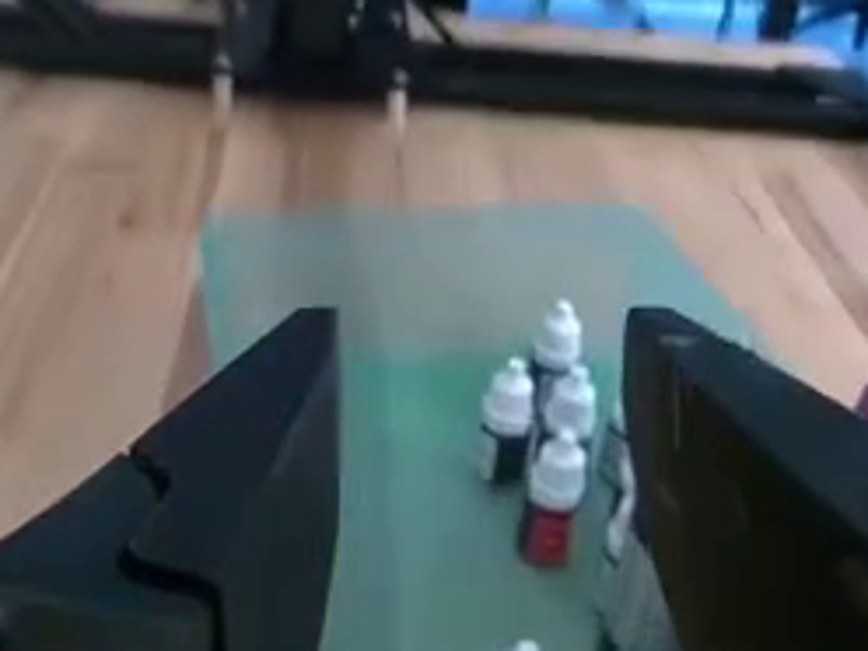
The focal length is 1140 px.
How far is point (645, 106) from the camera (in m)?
0.730
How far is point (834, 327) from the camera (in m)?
0.534
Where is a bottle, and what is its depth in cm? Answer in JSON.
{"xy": [558, 470], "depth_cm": 36.8}
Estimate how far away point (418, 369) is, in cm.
47.2
